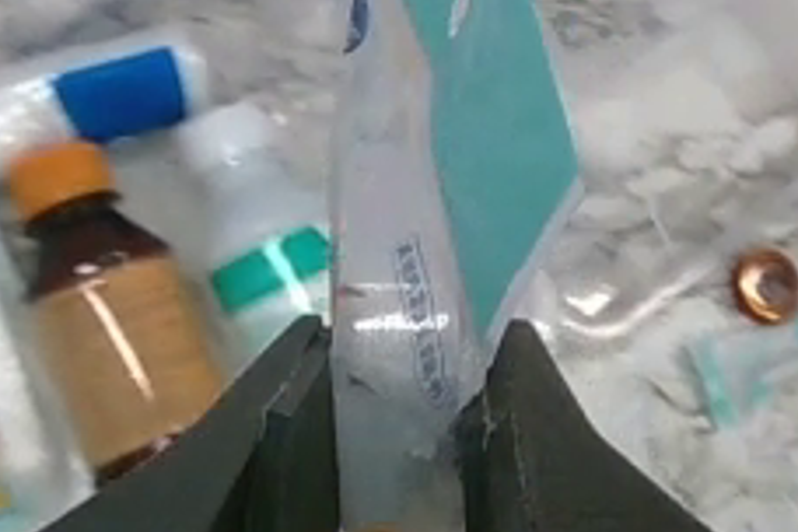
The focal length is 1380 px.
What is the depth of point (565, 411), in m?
0.112
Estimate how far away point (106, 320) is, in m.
0.373
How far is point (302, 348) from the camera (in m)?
0.131
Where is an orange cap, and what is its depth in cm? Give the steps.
Pixel: (64, 173)
Endpoints: (9, 192), (105, 160)
Size in pixels = sqrt((105 - 9)**2 + (192 - 160)**2) = 101 px
Actual size ~ 2.8 cm
Distance = focal length * actual size / size in pixels = 1380 * 2.8 / 101 = 38.3 cm
